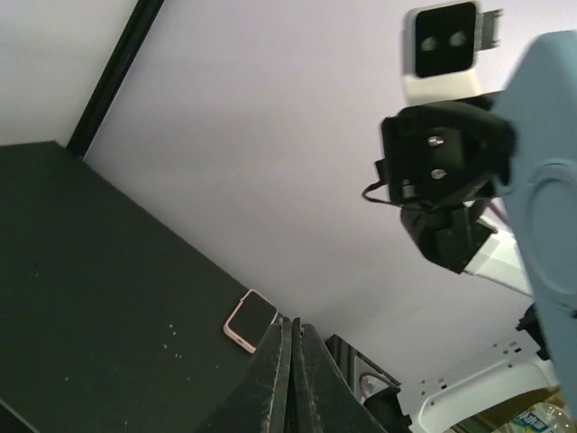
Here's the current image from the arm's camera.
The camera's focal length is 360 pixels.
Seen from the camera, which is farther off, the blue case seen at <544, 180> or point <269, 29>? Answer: Point <269, 29>
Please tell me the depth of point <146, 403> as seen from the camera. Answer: 42.9 centimeters
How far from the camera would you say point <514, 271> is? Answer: 36.4 centimeters
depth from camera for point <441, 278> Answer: 75.3 centimeters
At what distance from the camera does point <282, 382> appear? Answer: 6.7 centimeters
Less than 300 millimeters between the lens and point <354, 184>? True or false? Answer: False
